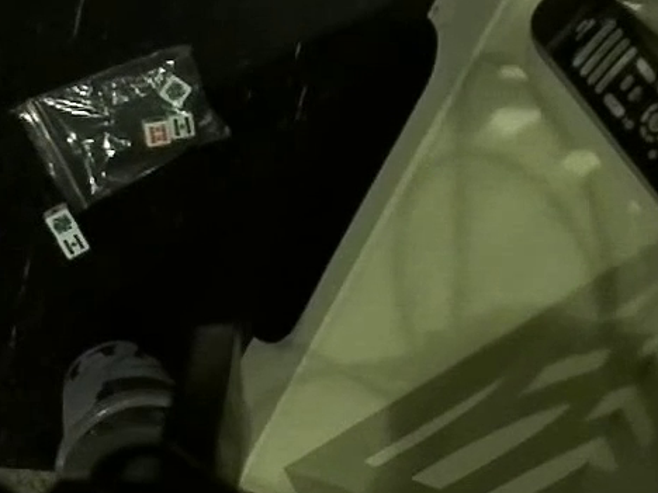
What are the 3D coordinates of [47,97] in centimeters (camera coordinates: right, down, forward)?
(-18.2, -9.6, 66.5)

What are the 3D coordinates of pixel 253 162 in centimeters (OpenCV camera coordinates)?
(-5.3, -6.0, 72.9)

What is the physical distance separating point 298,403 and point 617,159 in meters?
0.281

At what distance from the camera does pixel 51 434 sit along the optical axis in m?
0.748

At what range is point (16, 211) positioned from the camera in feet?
2.247

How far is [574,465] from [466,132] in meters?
0.294

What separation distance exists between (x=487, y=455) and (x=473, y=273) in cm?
15.1

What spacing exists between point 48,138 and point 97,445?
0.212 m

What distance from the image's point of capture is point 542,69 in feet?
2.232

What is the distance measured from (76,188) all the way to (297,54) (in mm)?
177

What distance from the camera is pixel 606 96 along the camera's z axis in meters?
0.673

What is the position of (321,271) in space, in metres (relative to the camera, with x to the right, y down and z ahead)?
(-0.006, 0.019, 0.775)

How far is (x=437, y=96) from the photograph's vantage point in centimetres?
67.4

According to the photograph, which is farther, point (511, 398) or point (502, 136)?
point (511, 398)

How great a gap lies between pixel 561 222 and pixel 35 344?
0.379 m

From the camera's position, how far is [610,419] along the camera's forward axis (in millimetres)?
801

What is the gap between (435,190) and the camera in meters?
0.687

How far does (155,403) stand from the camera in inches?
22.93

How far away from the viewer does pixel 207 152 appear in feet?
2.348
